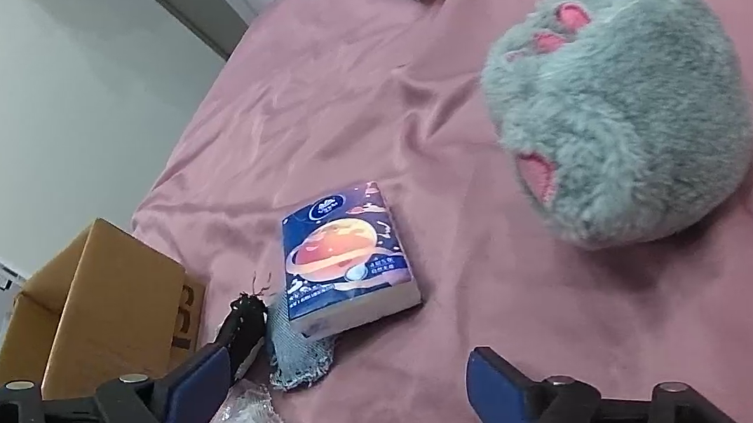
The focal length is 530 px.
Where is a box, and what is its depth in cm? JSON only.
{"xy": [350, 276], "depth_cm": 19.9}
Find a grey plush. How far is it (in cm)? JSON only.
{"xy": [619, 102], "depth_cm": 10.9}
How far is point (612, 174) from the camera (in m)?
0.106
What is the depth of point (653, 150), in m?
0.106
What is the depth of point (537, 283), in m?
0.168
